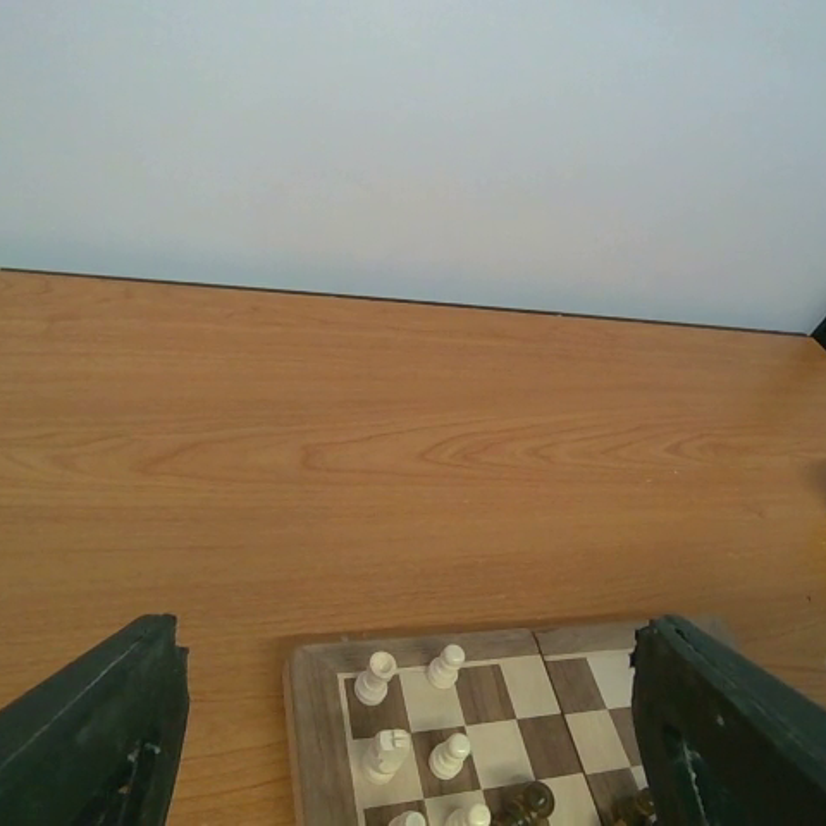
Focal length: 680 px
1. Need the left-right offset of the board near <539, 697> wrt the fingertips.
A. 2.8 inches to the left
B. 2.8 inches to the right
B
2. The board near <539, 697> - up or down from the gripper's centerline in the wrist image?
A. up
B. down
B
